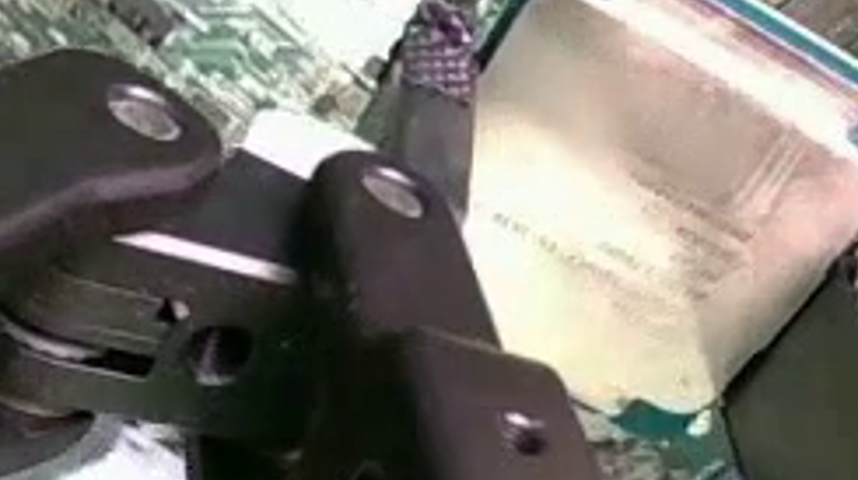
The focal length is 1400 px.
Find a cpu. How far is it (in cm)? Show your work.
Pixel: (684, 173)
Endpoints: (481, 78), (811, 289)
Size in the image = √((811 − 481)² + (289 − 78)²) = 392 px
Physical size ≈ 4.2 cm
Depth = focal length × physical size ÷ size in the image = 1400 × 4.2 ÷ 392 = 15.0 cm
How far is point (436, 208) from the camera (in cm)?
11.3
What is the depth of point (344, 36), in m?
0.32
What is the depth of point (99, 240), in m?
0.10
